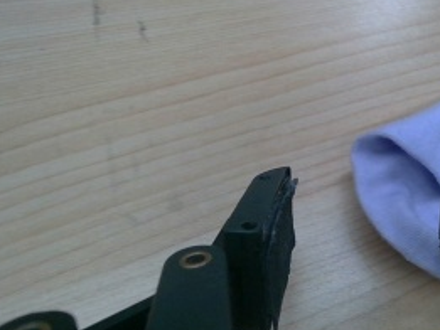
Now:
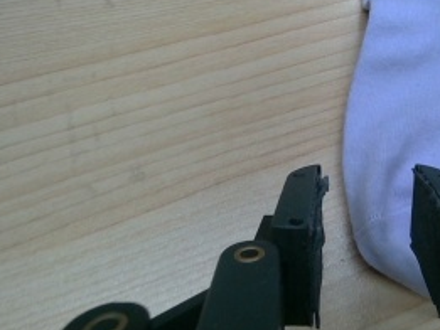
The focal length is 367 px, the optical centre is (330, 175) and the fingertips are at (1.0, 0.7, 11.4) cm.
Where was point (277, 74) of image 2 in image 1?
[305, 107]
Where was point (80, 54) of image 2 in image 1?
[118, 87]
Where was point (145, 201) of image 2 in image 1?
[184, 230]
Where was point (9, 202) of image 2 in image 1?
[53, 231]
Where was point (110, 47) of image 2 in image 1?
[146, 81]
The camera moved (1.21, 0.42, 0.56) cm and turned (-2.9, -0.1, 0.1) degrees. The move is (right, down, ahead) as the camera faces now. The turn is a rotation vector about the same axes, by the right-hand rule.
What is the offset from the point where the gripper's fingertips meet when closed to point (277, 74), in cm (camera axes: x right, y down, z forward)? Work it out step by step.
Same point in image 1: (305, 107)
Lens distortion: small
With the camera's turn undone = (305, 107) rotated by (2.9, 0.1, -0.1) degrees = (305, 88)
Parallax in x = 305 − 277 = 28 px
Pixels from centre = 305 − 330 = -25 px
Depth = (focal length × move right − pixels from centre × move ahead) ÷ parallax = (367 × 1.21 − (-25) × 0.56) ÷ 28 = (444.07 − (-14)) ÷ 28 = 458.07 ÷ 28 = 16.4 cm
Right of the camera = (x − centre x) × depth ÷ focal length = (277 − 330) × 16.4 ÷ 367 = -2.4 cm
Down from the camera = (y − centre y) × depth ÷ focal length = (74 − 175) × 16.4 ÷ 367 = -4.5 cm
Offset = (right, down, depth) − fingertips = (-2.4, -4.5, 16.4) − (1.0, 0.7, 11.4) = (-3.4, -5.2, 5.0) cm
Between the fingers? no
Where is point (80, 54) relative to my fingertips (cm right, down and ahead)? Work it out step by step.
Same point in image 1: (118, 87)
Lens distortion: small
With the camera's turn undone = (118, 87) rotated by (2.9, 0.1, -0.1) degrees = (116, 68)
Parallax in x = 116 − 80 = 36 px
Pixels from centre = 116 − 330 = -214 px
Depth = (focal length × move right − pixels from centre × move ahead) ÷ parallax = (367 × 1.21 − (-214) × 0.56) ÷ 36 = (444.07 − (-119.84)) ÷ 36 = 563.91 ÷ 36 = 15.7 cm
Right of the camera = (x − centre x) × depth ÷ focal length = (80 − 330) × 15.7 ÷ 367 = -10.7 cm
Down from the camera = (y − centre y) × depth ÷ focal length = (54 − 175) × 15.7 ÷ 367 = -5.2 cm
Offset = (right, down, depth) − fingertips = (-10.7, -5.2, 15.7) − (1.0, 0.7, 11.4) = (-11.7, -5.9, 4.3) cm
Between the fingers? no
